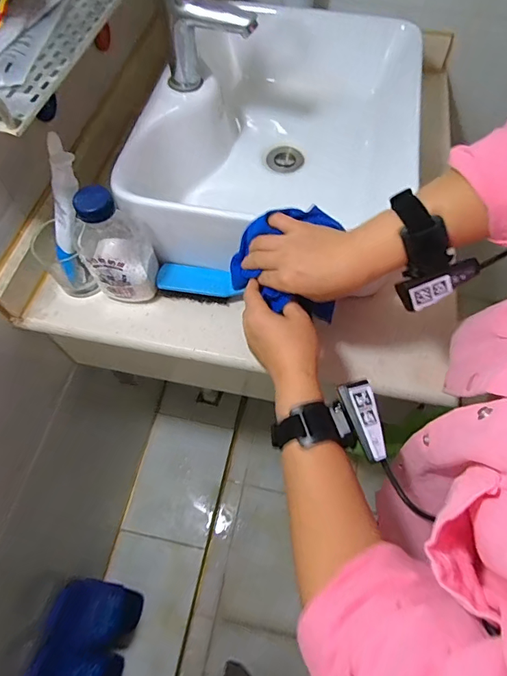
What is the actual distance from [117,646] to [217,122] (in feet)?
3.856

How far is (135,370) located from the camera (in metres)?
0.739

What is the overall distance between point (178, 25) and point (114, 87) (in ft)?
0.850

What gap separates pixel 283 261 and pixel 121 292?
248 millimetres

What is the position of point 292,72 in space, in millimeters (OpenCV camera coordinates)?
(73, -491, 721)

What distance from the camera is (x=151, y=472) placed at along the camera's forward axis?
4.062 ft

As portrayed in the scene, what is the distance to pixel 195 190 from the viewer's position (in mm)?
614

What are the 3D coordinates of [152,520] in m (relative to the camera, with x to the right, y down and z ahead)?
(-0.269, 0.480, 1.184)

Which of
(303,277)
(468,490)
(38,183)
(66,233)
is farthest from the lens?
(38,183)

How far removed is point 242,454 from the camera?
1.319 metres

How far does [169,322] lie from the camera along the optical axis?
0.569m

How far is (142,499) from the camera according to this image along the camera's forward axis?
120.4 centimetres

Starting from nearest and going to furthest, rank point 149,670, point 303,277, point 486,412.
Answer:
point 486,412 → point 303,277 → point 149,670

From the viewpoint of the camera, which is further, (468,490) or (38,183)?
(38,183)

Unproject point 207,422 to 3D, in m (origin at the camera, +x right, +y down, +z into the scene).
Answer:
(-0.140, 0.249, 1.325)

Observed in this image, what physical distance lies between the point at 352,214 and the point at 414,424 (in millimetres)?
356

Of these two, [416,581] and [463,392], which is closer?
[416,581]

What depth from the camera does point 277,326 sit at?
16.14 inches

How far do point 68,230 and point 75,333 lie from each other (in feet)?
0.457

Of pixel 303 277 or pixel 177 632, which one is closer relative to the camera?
pixel 303 277

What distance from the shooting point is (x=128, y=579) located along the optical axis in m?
1.109

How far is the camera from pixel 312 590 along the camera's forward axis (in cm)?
30.2

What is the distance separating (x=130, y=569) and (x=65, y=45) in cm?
112.3
